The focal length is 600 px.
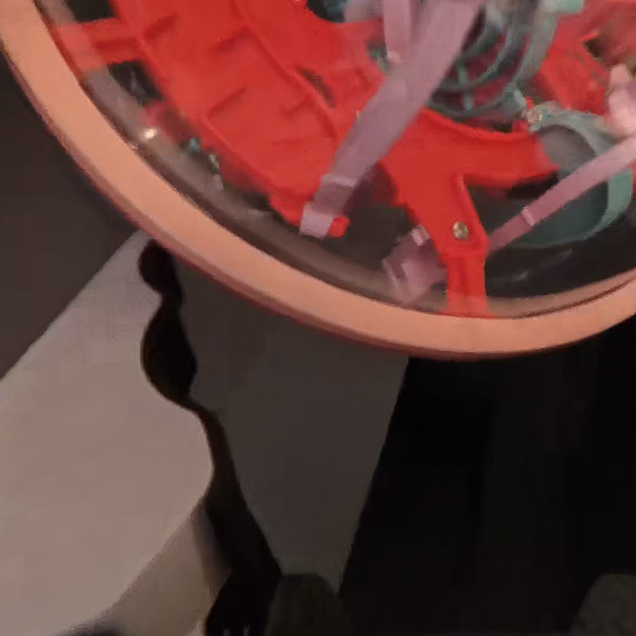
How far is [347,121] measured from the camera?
8.5 cm

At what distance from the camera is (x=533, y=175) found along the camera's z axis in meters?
0.08

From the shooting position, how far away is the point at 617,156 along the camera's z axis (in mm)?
80

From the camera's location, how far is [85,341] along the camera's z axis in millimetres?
103

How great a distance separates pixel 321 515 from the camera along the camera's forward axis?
21.7 cm

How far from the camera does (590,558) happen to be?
31.5cm

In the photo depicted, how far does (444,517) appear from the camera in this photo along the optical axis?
0.30m

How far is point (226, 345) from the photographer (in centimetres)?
20.0

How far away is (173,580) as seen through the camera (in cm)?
7.3
